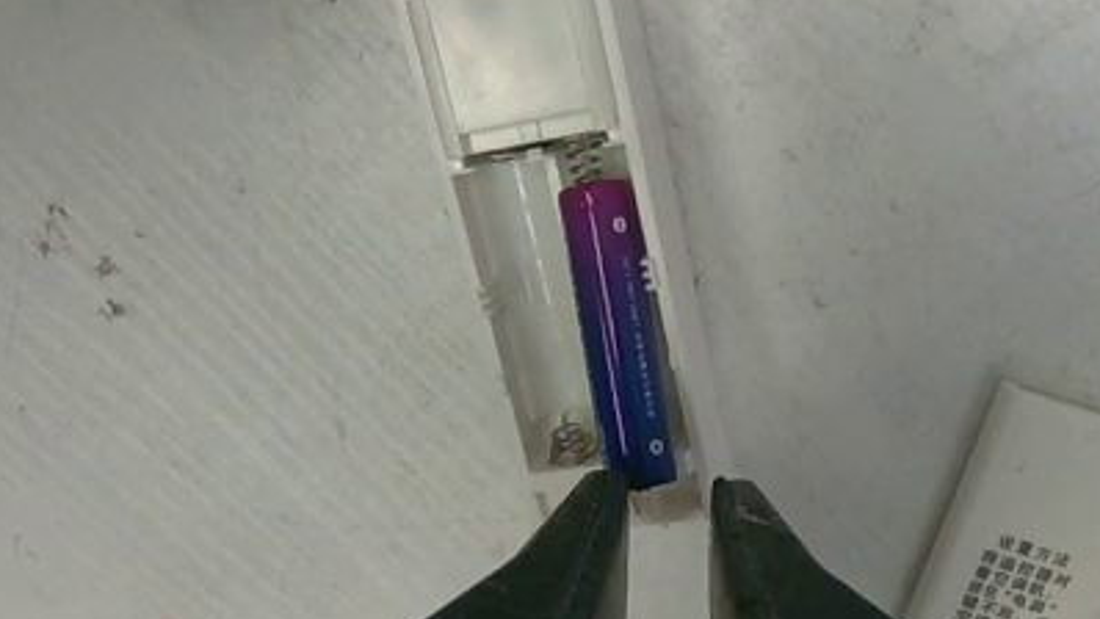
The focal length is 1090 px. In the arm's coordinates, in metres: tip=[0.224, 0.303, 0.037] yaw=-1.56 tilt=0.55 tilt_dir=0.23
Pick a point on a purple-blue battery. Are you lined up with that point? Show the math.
Purple-blue battery: pixel (601, 225)
Where the gripper would land: (668, 489)
Offset right in the picture ≈ -0.010 m
Offset up in the picture ≈ 0.036 m
Picture right, in the arm's axes = (cos(yaw), sin(yaw)) = (cos(-1.56), sin(-1.56)) = (0.011, -1.000)
Picture up, in the arm's axes = (-sin(yaw), cos(yaw)) = (1.000, 0.011)
Move = offset right × picture right + offset up × picture up = -0.010 × (0.011, -1.000) + 0.036 × (1.000, 0.011) = (0.036, 0.010) m
Target = tip + move = (0.224, 0.303) + (0.036, 0.010) = (0.260, 0.313) m
Distance to move = √(0.036² + 0.010²) = 0.037 m
Lined up (within 0.02 m)? 0.037 ≥ 0.02, so no
